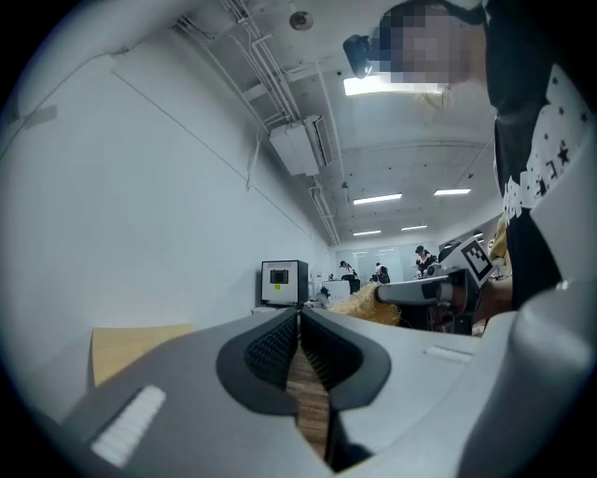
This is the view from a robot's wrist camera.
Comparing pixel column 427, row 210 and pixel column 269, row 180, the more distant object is pixel column 427, row 210.
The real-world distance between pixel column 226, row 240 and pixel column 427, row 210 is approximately 7.6 metres.
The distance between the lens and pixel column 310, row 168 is 2.3 metres.
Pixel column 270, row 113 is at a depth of 1.7 metres.
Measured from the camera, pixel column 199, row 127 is 0.9 metres away.
